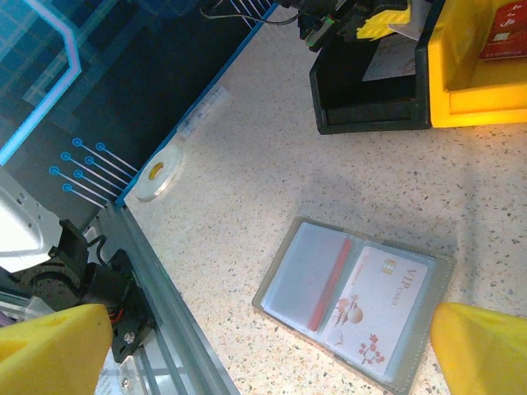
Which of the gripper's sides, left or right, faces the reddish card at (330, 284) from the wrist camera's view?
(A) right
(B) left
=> A
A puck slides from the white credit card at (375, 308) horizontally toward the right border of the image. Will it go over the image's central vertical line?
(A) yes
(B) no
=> B
